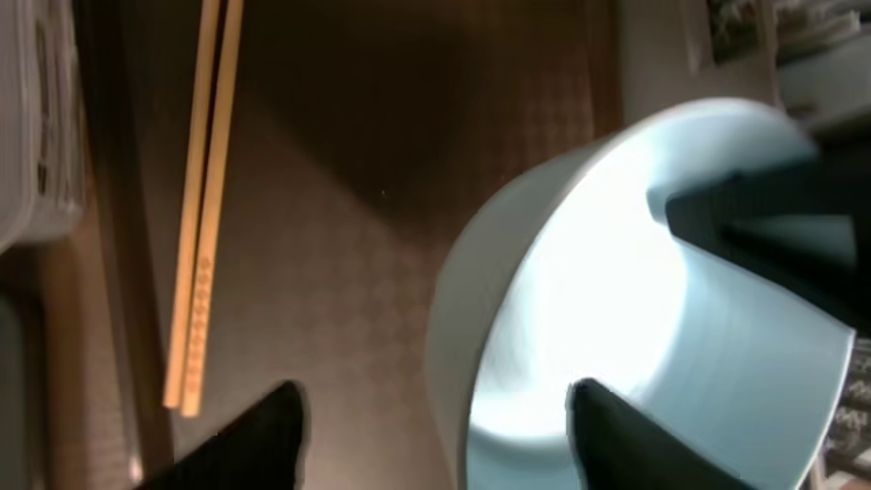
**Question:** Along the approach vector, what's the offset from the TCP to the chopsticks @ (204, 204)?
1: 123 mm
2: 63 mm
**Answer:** 1

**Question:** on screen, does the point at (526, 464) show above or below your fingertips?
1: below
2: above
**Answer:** 1

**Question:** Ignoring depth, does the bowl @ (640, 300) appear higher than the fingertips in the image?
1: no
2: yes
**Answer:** 2

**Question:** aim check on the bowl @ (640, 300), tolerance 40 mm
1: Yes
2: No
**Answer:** 2

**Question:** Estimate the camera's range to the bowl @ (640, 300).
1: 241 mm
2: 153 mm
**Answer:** 2

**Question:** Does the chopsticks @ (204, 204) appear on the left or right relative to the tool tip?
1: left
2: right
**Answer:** 1

